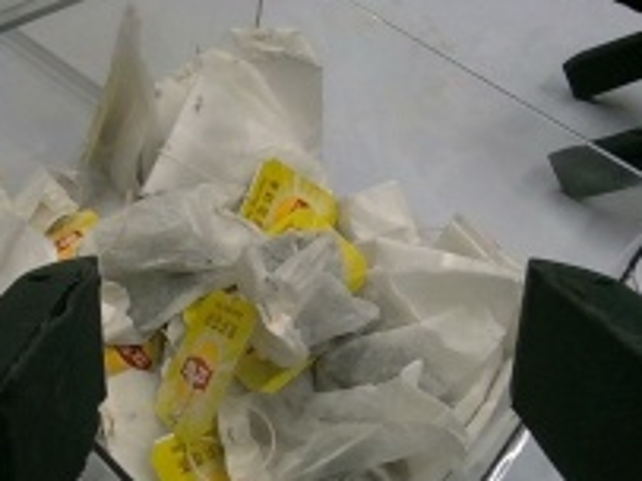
Q1. between pixel (336, 118) and pixel (178, 365) which is further from camera
A1. pixel (336, 118)

Q2. Depth to pixel (592, 128), please. In centimeters, please. Leave out the unit.
A2. 37.9

Q3. What distance separates pixel (235, 175) from the camera? In centimeters, please. Leave out the unit.
A3. 20.6

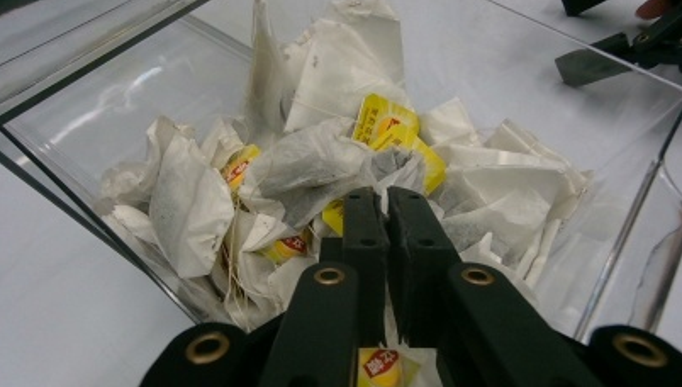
Q4. between pixel (348, 289) and pixel (187, 311) which is further from camera
A4. pixel (187, 311)

Q5. Depth to pixel (492, 14), please. In centimeters, please. Leave out the unit.
A5. 30.4

Q6. What distance separates pixel (428, 323) from the camera? In centimeters, please. Leave out the unit.
A6. 7.8

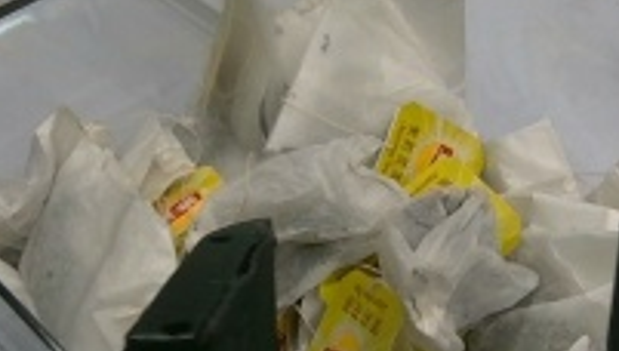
Q7. between pixel (475, 140) and pixel (540, 217) which is further from camera
A7. pixel (475, 140)

Q8. Depth to pixel (368, 349), please. In centimeters, please. Leave out the unit.
A8. 12.2

Q9. What distance separates pixel (294, 170) from the camera? In centimeters, please. Leave out the unit.
A9. 15.5

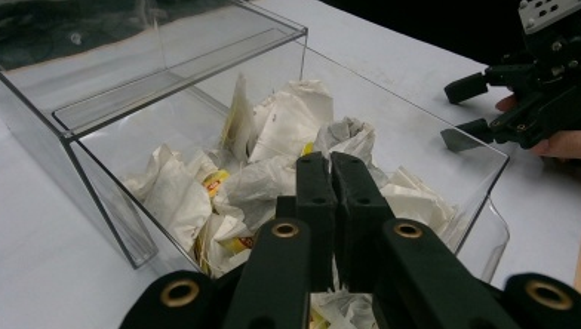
Q10. between pixel (172, 169) and pixel (217, 20) which is further from camera
A10. pixel (217, 20)

Q11. Depth to pixel (104, 199), please. In centimeters, please. Leave out the unit.
A11. 15.0

Q12. What distance separates pixel (240, 60) from the camera? In centimeters, please. Leave out the unit.
A12. 17.7

